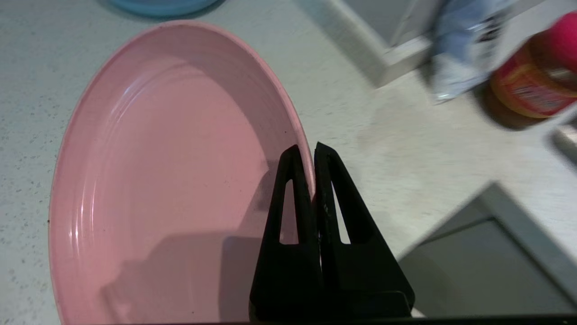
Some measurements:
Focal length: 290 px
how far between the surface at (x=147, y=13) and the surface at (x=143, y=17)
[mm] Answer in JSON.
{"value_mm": 7}
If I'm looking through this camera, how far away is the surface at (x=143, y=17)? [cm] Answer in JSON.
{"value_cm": 34.9}
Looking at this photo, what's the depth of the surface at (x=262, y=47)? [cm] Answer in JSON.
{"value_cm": 36.0}
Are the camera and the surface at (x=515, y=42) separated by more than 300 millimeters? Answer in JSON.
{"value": true}
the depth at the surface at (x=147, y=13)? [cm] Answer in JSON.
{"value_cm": 35.0}
